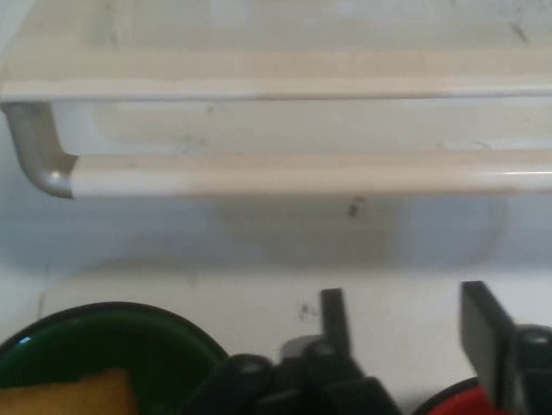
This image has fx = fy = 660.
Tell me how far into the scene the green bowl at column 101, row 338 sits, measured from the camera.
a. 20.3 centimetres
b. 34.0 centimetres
b
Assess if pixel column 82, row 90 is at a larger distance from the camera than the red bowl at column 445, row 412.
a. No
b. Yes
a
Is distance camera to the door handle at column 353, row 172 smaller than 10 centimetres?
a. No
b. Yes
a
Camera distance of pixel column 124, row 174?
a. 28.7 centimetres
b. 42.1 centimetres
a
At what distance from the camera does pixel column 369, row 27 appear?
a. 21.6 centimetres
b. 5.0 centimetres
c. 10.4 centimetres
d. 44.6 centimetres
d
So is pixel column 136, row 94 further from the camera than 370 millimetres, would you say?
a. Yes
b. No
b
